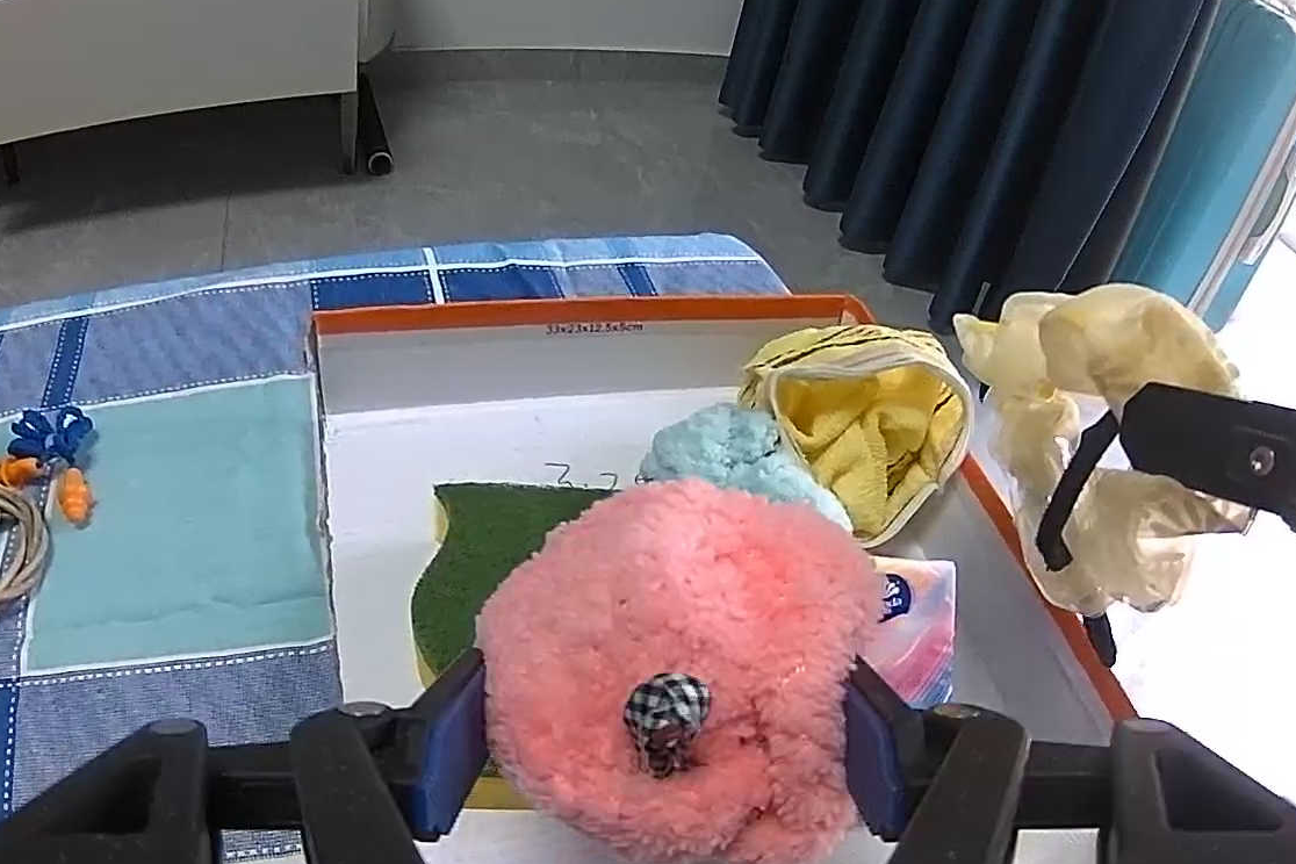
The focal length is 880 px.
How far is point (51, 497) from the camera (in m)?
0.238
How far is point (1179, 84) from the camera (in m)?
0.723
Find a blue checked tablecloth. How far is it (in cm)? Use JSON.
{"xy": [83, 725], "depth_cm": 19.2}
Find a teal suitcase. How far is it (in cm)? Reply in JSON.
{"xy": [1244, 156], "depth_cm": 87.0}
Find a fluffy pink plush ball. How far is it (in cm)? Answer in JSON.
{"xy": [675, 609], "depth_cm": 12.9}
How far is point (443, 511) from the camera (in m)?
0.240
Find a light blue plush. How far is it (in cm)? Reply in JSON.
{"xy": [721, 440], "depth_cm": 24.4}
